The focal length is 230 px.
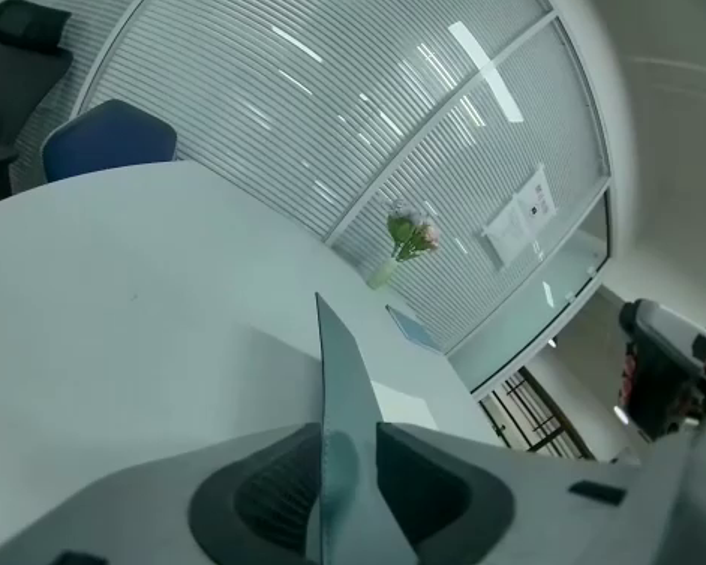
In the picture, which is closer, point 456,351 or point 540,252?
point 540,252

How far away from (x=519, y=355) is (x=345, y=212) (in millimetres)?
1935

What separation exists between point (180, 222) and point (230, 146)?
1.615ft

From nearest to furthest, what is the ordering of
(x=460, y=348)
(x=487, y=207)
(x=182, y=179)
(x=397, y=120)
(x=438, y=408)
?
(x=438, y=408) → (x=182, y=179) → (x=397, y=120) → (x=487, y=207) → (x=460, y=348)

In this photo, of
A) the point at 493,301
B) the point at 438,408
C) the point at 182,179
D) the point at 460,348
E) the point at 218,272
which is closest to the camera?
the point at 218,272

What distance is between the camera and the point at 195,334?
6.77 inches

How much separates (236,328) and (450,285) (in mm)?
1079

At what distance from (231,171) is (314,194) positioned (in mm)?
287

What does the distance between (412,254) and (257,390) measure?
706 mm

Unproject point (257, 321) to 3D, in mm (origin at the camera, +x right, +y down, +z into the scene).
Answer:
(-112, 44, 247)

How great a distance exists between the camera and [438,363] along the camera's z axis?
0.620 meters

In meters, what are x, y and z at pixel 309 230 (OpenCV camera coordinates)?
(-0.159, -0.196, 0.822)

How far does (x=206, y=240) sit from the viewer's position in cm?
30.5

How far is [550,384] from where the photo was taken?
155.90 inches

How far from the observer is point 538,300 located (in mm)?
1423

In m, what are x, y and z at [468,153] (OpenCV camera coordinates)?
(0.459, -0.526, 0.803)

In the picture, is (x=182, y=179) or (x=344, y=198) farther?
(x=344, y=198)

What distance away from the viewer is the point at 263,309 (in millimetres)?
273

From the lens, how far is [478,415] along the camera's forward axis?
19.58 inches

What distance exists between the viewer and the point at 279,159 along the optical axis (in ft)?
2.237

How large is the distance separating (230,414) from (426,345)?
61.7 cm

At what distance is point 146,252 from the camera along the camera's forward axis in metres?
0.198

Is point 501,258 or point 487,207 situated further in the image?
point 501,258
